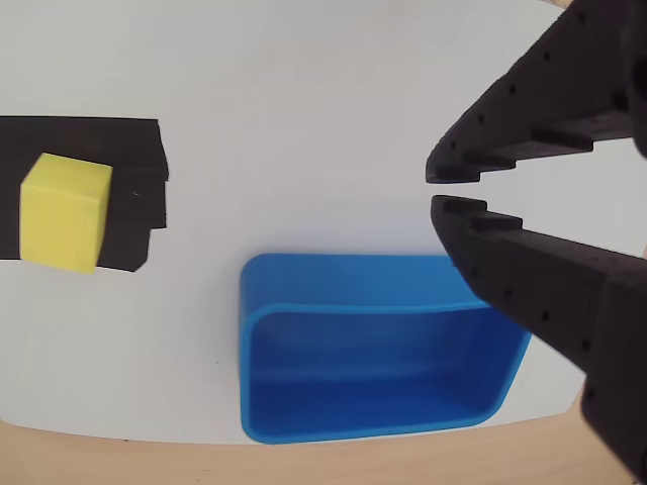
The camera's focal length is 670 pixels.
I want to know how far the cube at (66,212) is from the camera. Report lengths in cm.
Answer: 31 centimeters
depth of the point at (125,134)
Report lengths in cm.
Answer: 32 centimeters
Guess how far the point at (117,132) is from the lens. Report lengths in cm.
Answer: 32 centimeters
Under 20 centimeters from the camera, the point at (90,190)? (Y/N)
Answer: N
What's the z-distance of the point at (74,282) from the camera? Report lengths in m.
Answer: 0.36 meters
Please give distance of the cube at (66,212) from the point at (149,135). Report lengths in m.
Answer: 0.05 meters
